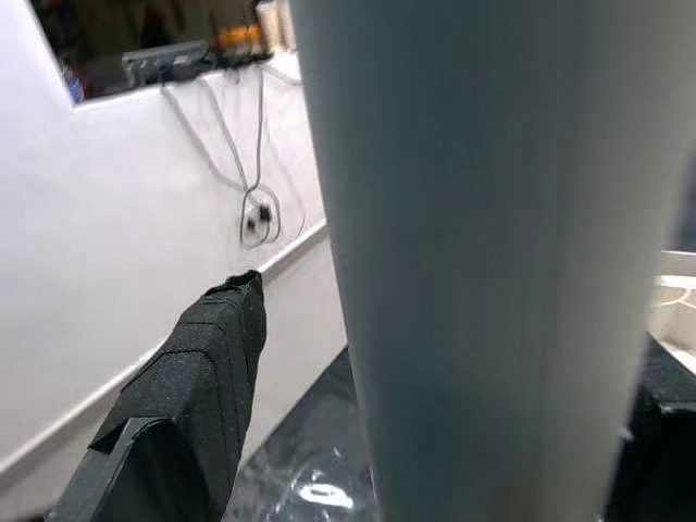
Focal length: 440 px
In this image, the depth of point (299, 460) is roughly 0.30 m.
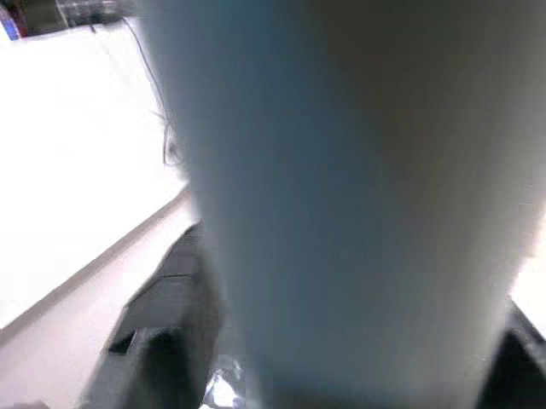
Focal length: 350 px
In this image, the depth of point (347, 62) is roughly 0.04 m.
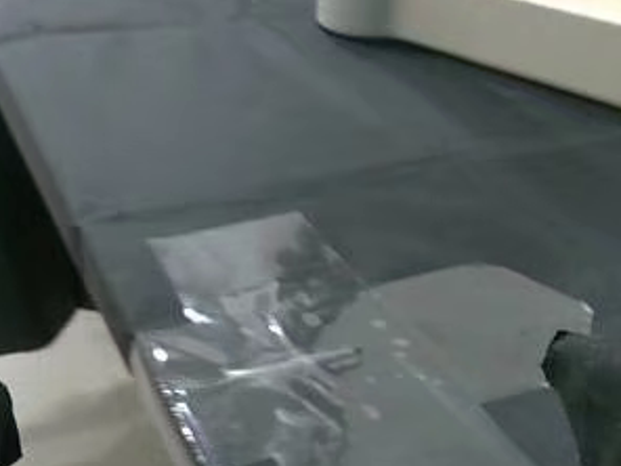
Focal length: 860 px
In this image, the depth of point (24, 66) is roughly 0.42 m.
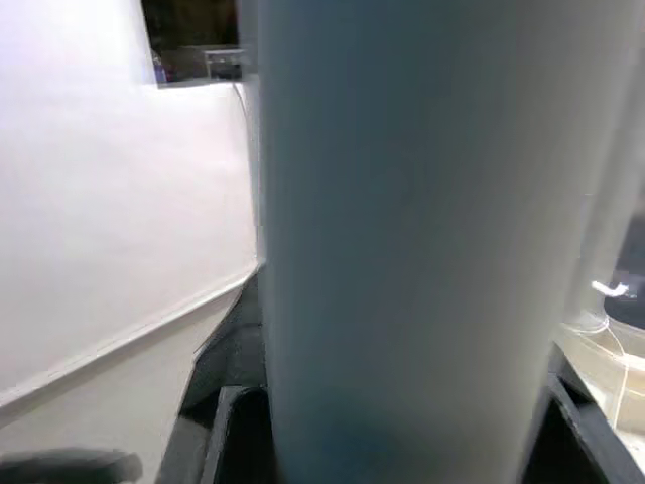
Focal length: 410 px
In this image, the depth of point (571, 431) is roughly 0.06 m.
